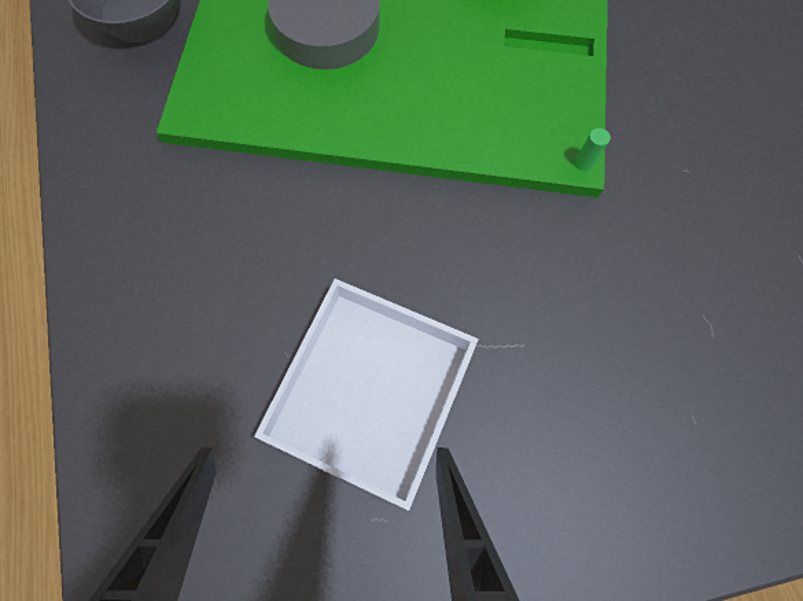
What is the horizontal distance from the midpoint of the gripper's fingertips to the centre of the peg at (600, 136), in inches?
6.9
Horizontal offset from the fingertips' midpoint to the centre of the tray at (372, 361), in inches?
1.4
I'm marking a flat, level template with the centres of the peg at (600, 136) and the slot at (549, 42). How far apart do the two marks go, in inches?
2.8
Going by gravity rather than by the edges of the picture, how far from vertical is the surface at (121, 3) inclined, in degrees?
90
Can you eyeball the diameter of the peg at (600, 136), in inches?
0.3
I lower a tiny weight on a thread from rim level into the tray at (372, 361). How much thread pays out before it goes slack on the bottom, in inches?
0.5
